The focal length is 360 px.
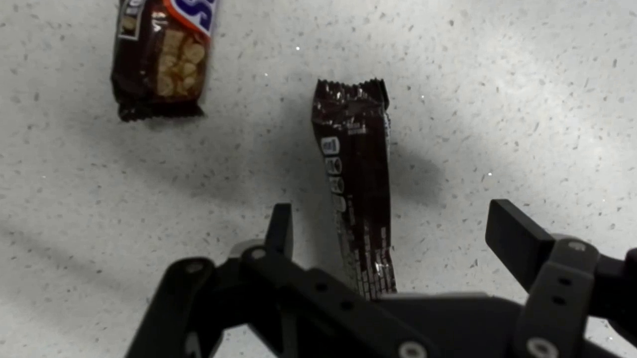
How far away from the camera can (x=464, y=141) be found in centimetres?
17.5

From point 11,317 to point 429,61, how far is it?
0.872 feet

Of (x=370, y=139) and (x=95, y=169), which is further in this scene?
(x=95, y=169)

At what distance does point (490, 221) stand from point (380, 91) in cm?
7.4

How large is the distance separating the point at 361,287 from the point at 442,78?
10.2cm

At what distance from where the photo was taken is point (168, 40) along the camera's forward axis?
13.6 centimetres

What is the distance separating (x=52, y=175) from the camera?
0.18 meters

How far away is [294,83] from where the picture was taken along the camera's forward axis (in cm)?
16.5

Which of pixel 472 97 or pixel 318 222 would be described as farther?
pixel 318 222

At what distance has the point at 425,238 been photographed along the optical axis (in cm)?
19.3

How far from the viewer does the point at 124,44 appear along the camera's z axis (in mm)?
134

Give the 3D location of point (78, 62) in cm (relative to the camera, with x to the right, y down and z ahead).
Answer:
(-10.8, -5.0, 16.2)

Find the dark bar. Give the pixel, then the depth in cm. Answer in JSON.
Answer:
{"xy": [361, 174], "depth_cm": 15.0}

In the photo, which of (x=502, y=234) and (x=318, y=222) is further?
(x=318, y=222)

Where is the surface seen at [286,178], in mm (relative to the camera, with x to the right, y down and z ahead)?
(-17, 2, 181)

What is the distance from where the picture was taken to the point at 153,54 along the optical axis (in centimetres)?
13.5

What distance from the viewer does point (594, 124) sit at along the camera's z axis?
173mm

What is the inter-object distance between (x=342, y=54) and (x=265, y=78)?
1.43 inches
